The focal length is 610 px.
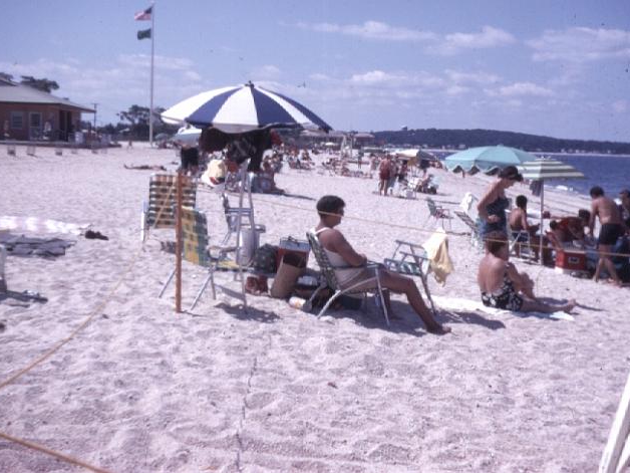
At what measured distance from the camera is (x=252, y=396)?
3.56 meters

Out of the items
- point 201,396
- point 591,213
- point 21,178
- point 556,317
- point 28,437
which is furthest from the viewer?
point 21,178

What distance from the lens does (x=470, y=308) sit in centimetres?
588

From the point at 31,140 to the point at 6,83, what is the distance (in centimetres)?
795

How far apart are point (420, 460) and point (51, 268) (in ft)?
14.5

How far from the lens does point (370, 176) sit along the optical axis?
3025 cm

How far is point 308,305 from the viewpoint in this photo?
17.7ft

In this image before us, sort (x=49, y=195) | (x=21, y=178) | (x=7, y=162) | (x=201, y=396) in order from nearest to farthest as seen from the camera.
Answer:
(x=201, y=396)
(x=49, y=195)
(x=21, y=178)
(x=7, y=162)

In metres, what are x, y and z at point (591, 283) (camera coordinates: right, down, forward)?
(3.56, 0.61, 7.88)

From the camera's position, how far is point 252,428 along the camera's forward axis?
3189 mm

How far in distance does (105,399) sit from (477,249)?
766cm

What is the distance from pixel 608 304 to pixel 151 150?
3663 cm

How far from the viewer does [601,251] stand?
806 cm

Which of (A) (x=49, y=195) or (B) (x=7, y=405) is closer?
(B) (x=7, y=405)

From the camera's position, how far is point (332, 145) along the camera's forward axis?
231 ft

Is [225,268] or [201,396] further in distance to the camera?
[225,268]

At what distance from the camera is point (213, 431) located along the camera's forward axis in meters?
3.12

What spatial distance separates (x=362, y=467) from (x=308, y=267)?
423 cm

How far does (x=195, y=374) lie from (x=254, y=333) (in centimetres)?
92

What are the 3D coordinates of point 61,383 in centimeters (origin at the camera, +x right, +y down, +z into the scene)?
(-144, 83, 350)

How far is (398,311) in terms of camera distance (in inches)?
224

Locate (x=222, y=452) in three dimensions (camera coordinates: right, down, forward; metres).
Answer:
(-0.44, 1.03, 2.93)

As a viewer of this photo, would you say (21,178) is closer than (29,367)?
No
